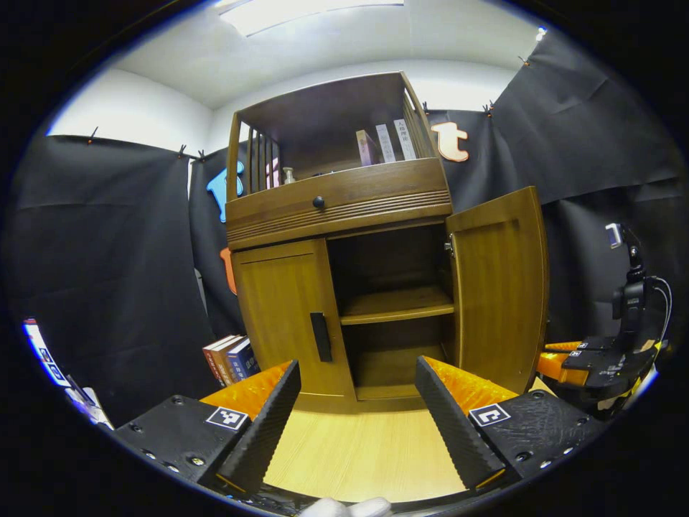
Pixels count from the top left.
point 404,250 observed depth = 78.8 centimeters
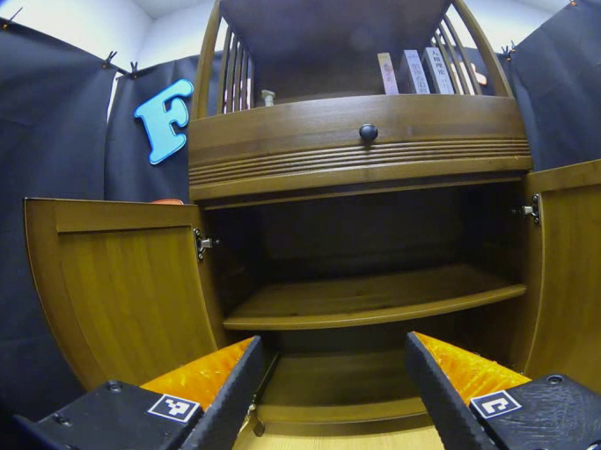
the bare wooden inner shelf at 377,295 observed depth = 47.5 centimeters
